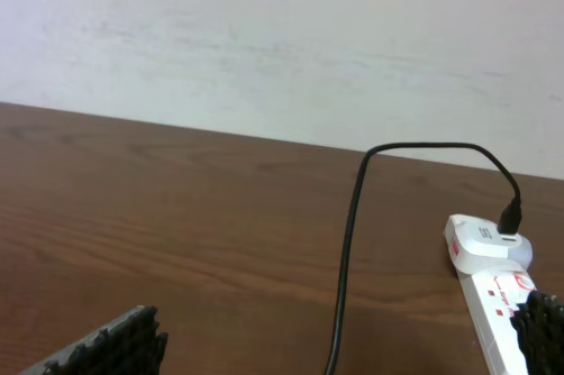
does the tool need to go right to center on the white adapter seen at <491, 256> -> yes
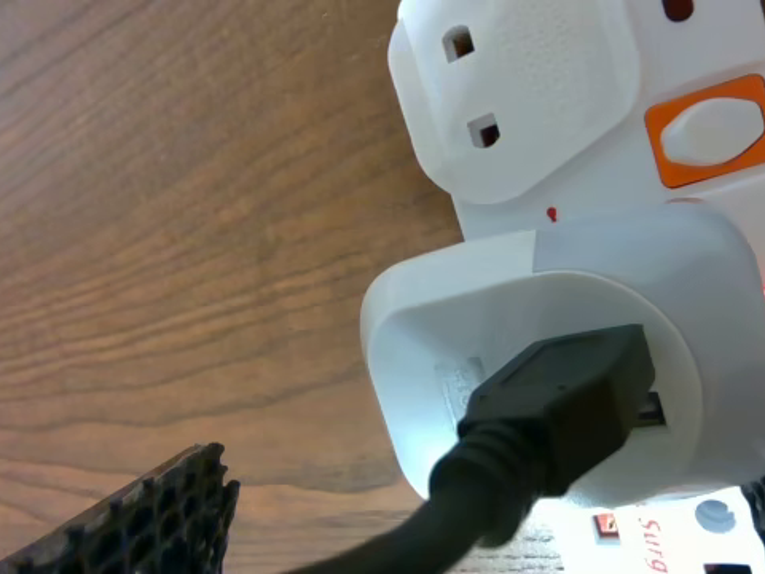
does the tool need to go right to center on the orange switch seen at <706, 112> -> yes
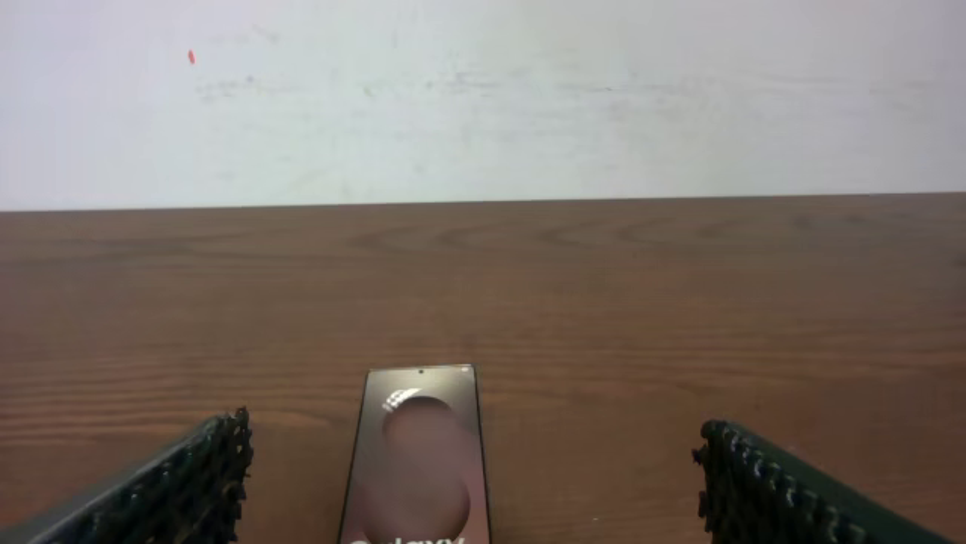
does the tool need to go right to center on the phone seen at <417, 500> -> no
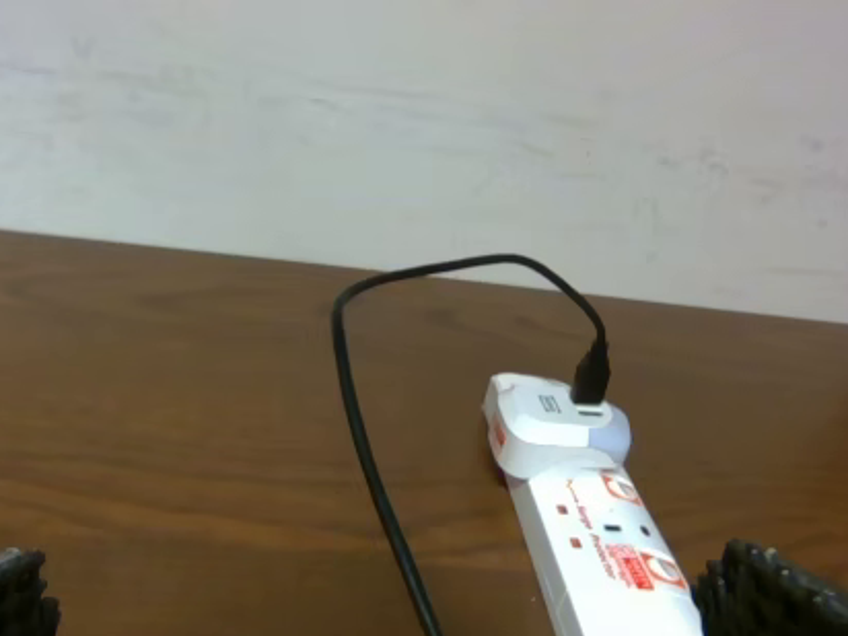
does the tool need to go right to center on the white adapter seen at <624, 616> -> yes
